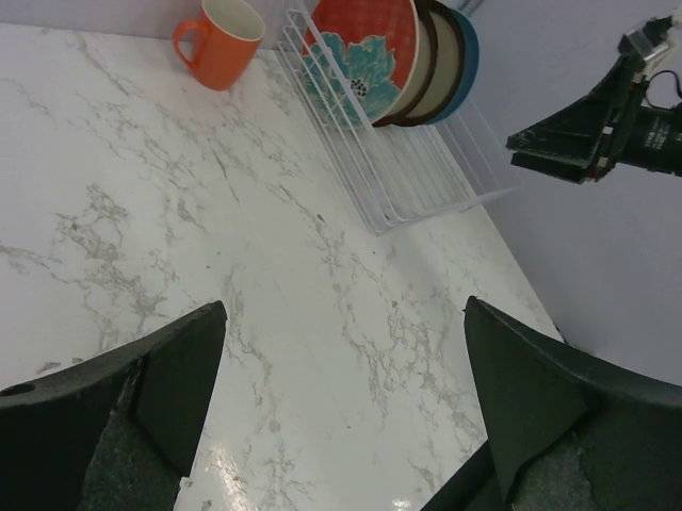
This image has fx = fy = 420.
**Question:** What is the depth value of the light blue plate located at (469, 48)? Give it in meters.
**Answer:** Approx. 0.667 m

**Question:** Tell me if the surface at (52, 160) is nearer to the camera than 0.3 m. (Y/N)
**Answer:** N

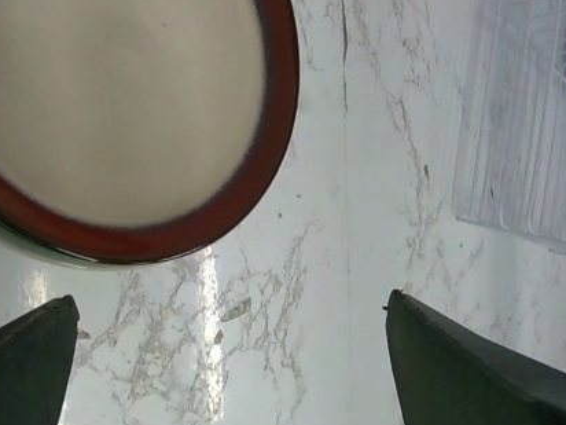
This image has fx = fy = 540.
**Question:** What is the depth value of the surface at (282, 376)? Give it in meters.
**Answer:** Approx. 0.377 m

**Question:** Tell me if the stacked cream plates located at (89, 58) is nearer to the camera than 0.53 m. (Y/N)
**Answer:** Y

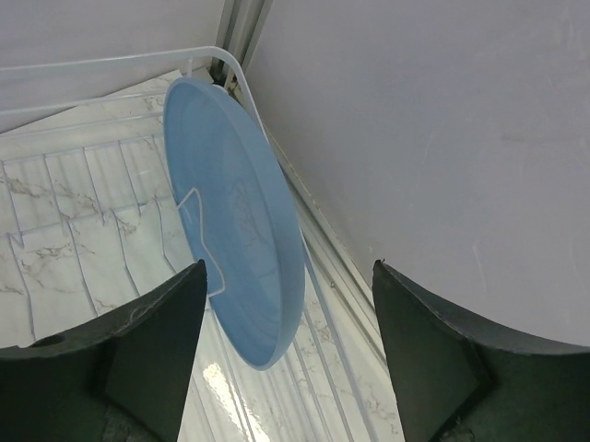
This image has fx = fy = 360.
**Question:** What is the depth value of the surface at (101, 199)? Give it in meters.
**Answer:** Approx. 0.330 m

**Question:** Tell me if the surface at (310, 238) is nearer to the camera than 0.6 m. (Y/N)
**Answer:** Y

